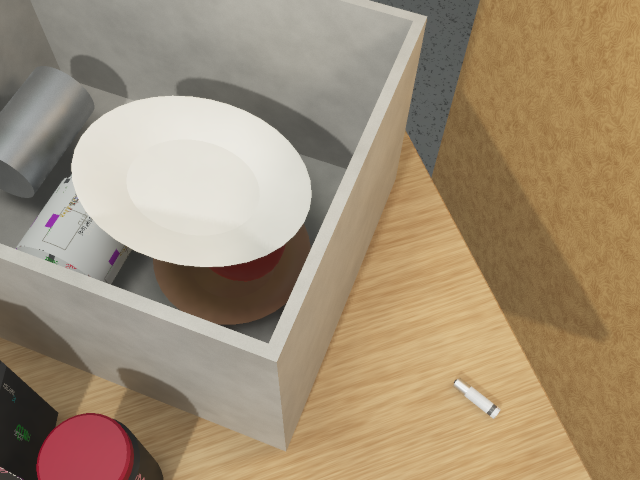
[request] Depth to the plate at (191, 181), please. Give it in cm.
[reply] approx. 56.5 centimeters
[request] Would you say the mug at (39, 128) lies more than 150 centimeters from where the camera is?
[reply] no
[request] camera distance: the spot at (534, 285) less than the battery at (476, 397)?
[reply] no
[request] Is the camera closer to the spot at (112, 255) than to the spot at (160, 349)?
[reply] no
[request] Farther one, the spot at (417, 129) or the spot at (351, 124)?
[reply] the spot at (417, 129)
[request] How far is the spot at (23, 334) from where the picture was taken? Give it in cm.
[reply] approx. 58.6 centimeters
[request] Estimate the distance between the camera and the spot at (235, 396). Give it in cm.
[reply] approx. 49.6 centimeters
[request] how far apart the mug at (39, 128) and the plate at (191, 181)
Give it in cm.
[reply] approx. 17.5 centimeters
